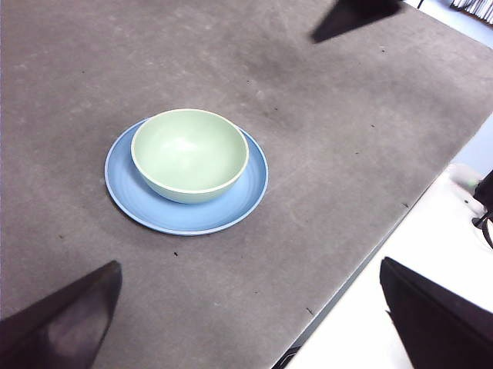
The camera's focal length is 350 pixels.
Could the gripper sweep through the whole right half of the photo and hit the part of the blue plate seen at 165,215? No.
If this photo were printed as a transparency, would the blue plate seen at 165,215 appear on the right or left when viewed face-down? Right.
